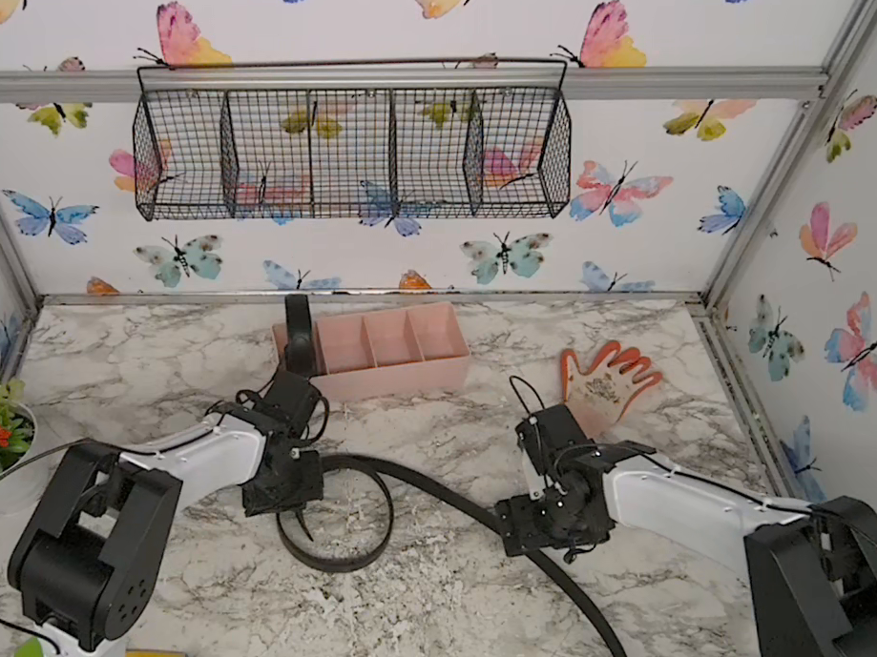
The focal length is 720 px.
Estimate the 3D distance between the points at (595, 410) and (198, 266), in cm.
68.8
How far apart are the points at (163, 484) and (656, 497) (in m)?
0.409
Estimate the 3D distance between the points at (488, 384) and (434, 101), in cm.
42.7
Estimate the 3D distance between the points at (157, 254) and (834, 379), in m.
1.023
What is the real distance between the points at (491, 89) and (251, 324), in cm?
51.9
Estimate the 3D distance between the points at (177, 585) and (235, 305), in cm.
50.6
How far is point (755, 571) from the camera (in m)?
0.491
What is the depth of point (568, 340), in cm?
118.2
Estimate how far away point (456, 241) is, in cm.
121.3
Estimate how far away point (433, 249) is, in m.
1.225
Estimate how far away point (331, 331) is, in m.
1.146
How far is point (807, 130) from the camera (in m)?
0.991
